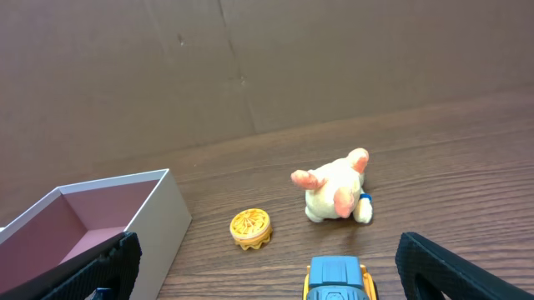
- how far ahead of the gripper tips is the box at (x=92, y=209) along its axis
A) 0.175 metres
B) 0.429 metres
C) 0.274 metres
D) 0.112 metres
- C
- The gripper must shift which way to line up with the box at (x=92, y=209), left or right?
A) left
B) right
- A
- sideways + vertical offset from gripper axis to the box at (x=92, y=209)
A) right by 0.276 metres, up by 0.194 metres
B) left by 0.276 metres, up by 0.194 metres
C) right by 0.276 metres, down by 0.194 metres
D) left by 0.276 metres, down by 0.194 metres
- D
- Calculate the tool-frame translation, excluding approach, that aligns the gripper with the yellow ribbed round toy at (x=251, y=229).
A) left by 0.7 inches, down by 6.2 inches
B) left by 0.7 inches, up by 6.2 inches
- A
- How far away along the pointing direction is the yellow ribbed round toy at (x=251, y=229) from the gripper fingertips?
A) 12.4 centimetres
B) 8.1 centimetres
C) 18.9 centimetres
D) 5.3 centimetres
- C
